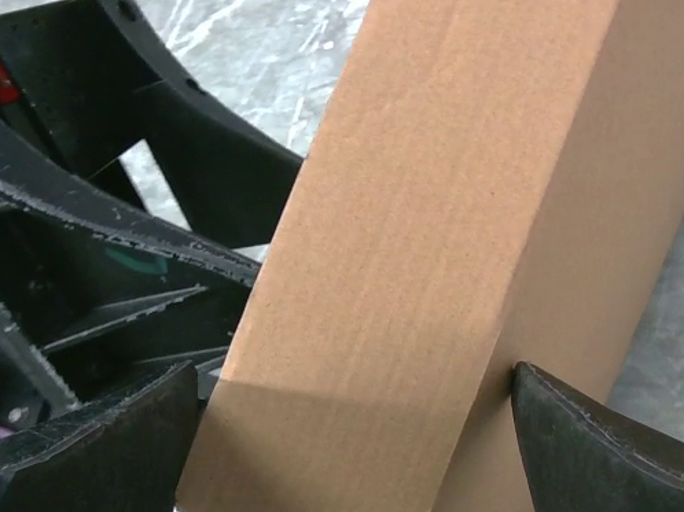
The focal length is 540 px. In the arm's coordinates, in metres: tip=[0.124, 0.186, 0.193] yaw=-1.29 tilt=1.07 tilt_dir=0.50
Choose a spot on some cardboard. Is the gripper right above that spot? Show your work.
Cardboard: pixel (480, 223)
Going straight down, the gripper lands at: (353, 376)
Error right in the image: about 0.039 m
Error up in the image: about 0.037 m
Image right, in the arm's axes = (cos(yaw), sin(yaw)) = (cos(-1.29), sin(-1.29)) = (0.277, -0.961)
Image up, in the arm's axes = (-sin(yaw), cos(yaw)) = (0.961, 0.277)
Move = error right * image right + error up * image up = 0.039 * (0.277, -0.961) + 0.037 * (0.961, 0.277) = (0.046, -0.027) m
New position = tip + move = (0.124, 0.186) + (0.046, -0.027) = (0.170, 0.159) m
Length of the move = sqrt(0.046^2 + (-0.027)^2) = 0.053 m
Lined up (within 0.02 m)? 0.053 >= 0.02, so no
